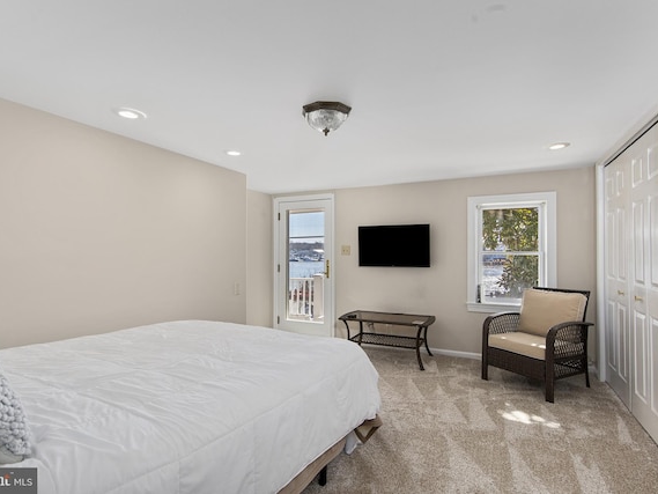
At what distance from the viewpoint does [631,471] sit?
2.16 metres

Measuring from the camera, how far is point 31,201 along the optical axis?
93.8 inches

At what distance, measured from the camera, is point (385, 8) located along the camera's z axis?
4.75 feet

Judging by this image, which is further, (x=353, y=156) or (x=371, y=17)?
(x=353, y=156)

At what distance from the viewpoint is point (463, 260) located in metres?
4.58

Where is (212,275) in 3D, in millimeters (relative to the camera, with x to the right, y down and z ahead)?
(-1171, 290, 3799)

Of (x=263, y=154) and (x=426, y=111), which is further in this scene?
(x=263, y=154)

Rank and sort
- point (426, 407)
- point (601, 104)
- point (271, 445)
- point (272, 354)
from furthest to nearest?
point (426, 407) → point (601, 104) → point (272, 354) → point (271, 445)

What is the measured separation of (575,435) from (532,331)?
52.1 inches

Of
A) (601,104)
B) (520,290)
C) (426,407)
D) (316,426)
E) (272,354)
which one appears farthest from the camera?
(520,290)

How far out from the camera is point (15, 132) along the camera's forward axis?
231cm

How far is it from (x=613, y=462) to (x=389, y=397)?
1547mm

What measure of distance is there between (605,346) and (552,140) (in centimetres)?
207

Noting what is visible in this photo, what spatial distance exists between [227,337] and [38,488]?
1.52m

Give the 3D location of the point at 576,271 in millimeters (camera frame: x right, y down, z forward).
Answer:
(2654, 261, 4087)

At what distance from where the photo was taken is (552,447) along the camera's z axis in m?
2.42

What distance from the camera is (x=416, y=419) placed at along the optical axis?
112 inches

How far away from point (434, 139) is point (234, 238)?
7.43 feet

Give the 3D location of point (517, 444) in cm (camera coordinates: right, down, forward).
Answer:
(121, 127, 245)

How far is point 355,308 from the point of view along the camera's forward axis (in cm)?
522

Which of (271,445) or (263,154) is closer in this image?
(271,445)

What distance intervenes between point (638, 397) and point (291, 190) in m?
4.31

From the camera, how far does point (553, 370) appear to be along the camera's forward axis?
3.19 m
